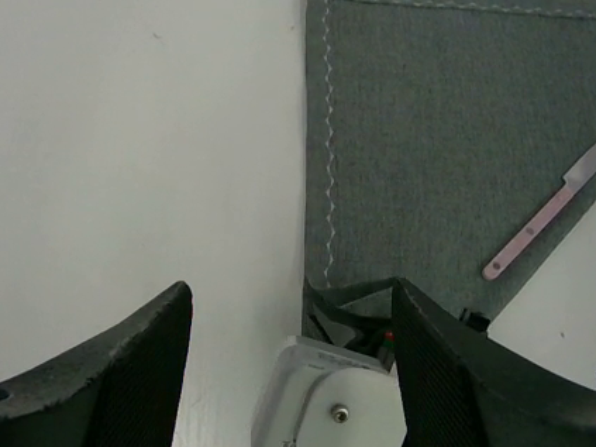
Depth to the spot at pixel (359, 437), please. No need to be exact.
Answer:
Approximately 18 cm
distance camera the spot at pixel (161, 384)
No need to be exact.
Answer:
Approximately 12 cm
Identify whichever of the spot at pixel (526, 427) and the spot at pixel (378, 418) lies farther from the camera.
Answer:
The spot at pixel (378, 418)
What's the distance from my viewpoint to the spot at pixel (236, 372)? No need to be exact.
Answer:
Approximately 40 cm
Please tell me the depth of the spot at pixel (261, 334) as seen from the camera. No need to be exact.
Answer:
Approximately 41 cm
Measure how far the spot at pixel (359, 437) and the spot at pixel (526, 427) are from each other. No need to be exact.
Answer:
Approximately 13 cm
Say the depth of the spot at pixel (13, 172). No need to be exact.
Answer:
Approximately 43 cm
